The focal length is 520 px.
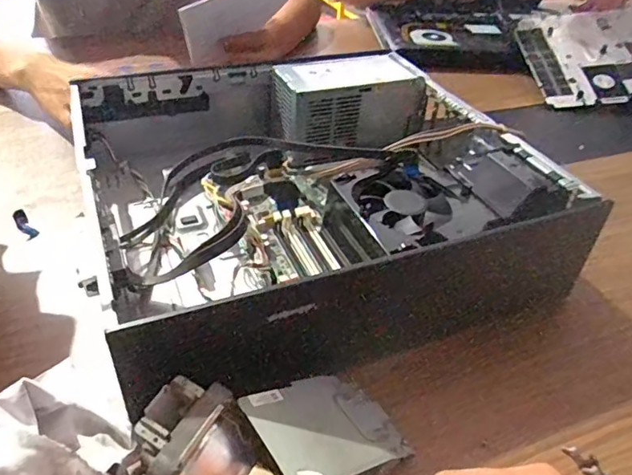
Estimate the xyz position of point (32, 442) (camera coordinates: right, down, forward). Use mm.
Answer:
(-147, 106, 270)

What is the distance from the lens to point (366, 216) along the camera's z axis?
0.401 metres

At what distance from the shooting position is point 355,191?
42.8 cm

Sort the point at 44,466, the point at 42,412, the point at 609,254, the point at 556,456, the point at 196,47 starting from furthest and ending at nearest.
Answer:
1. the point at 196,47
2. the point at 609,254
3. the point at 556,456
4. the point at 42,412
5. the point at 44,466

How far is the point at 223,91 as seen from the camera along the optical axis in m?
0.559

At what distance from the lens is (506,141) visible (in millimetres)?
471

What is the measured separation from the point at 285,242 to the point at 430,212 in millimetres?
130

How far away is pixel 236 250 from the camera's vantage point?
46.6 cm

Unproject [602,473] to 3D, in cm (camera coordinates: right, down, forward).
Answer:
(17.9, 14.8, 33.6)

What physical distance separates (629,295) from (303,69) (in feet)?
1.258

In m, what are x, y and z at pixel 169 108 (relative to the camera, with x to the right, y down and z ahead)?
(-0.156, -0.137, 0.545)

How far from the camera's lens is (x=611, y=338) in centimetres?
42.7

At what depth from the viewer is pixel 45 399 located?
0.302 m

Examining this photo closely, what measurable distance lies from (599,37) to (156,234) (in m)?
0.779

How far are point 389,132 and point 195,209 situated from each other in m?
0.258

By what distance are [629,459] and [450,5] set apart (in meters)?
0.844

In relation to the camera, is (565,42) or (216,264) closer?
(216,264)

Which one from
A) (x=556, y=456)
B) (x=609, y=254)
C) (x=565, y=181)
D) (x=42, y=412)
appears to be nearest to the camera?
(x=42, y=412)

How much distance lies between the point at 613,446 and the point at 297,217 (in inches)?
11.47

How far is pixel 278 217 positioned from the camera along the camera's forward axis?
0.470 metres

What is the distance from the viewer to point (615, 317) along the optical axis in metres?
0.443

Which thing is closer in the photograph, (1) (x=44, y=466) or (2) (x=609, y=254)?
(1) (x=44, y=466)
